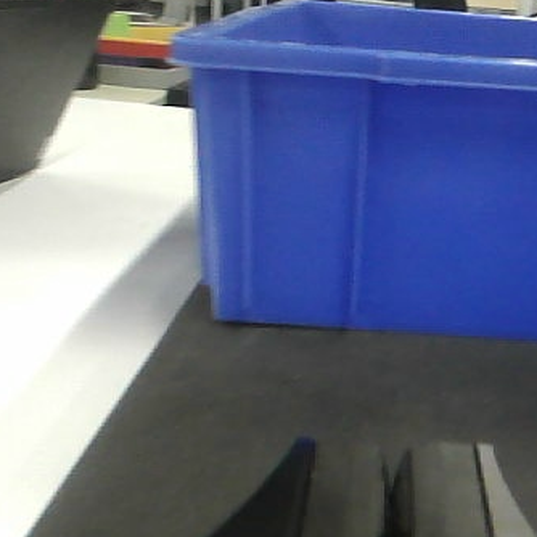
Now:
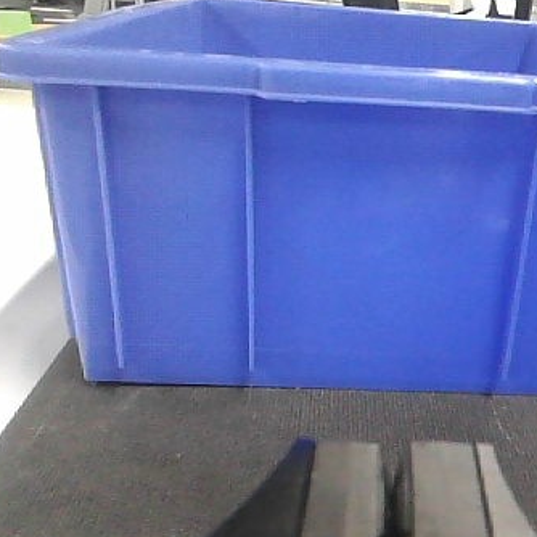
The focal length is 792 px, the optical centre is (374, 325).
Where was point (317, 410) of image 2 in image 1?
[408, 349]
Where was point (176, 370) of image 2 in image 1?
[291, 312]
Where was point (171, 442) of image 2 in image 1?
[291, 366]
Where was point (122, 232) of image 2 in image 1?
[256, 193]
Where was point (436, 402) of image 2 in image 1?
[509, 347]
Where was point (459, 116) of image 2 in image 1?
out of view
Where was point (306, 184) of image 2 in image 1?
[408, 155]
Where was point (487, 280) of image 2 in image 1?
out of view
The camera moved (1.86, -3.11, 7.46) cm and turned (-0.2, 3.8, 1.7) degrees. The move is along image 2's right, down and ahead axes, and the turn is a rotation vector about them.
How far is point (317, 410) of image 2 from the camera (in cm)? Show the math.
Same point in image 1: (408, 349)
Lens distortion: small
With the camera's turn undone = (408, 349) rotated by (0.2, -3.8, -1.7) degrees = (356, 346)
Shift in y = 346 - 410 = -64 px
Pixels from centre = 346 - 325 = 21 px
Depth = (focal length * move down - pixels from centre * move ahead) / shift = (792 * (-3.11) - 21 * 7.46) / (-64) = (-2463.12 - 156.66) / (-64) = -2619.78 / (-64) = 40.9 cm
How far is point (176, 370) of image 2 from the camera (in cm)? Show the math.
Same point in image 1: (291, 312)
Lens distortion: small
With the camera's turn undone = (291, 312) rotated by (0.2, -3.8, -1.7) degrees = (237, 312)
Shift in x = 237 - 176 = 61 px
Pixels from centre = 237 - 374 = -137 px
Depth = (focal length * move right - pixels from centre * move ahead) / shift = (792 * 1.86 - (-137) * 7.46) / 61 = (1473.12 - (-1022.02)) / 61 = 2495.14 / 61 = 40.9 cm
